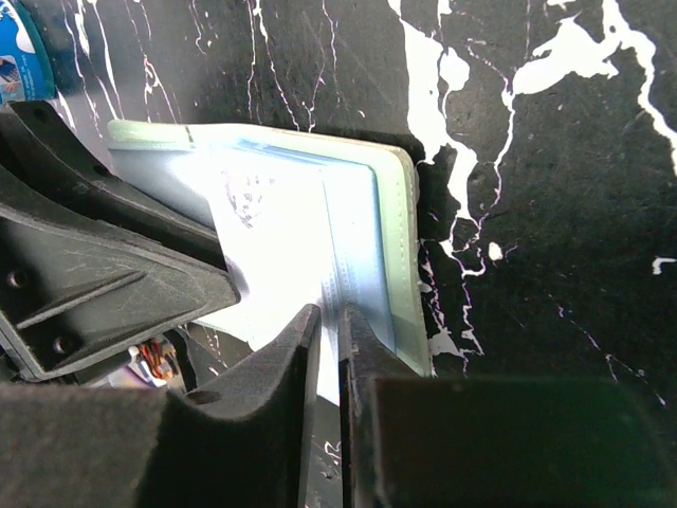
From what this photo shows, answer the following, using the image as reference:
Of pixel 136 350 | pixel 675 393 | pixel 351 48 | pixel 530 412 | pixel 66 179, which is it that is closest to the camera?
pixel 530 412

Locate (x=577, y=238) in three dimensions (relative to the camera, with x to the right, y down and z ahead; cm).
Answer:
(5.1, -0.3, 9.5)

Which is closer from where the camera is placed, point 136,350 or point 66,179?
point 66,179

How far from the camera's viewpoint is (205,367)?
330 mm

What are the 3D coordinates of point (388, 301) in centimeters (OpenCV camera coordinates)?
(1.5, 1.4, 13.9)

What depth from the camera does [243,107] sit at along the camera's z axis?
0.539ft

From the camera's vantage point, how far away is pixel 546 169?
94mm

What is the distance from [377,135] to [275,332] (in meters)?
0.092

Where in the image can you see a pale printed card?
(252, 201)

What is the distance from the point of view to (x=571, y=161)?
9.0cm

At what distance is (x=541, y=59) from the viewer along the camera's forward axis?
0.286 feet

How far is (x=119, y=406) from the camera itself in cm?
3.3

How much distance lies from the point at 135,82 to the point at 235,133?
0.095 meters

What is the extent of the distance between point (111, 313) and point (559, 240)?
160 millimetres

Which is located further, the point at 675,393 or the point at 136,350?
the point at 136,350

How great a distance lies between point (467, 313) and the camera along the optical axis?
126mm

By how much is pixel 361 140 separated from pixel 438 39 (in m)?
0.036

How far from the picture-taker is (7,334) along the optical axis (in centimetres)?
16.9
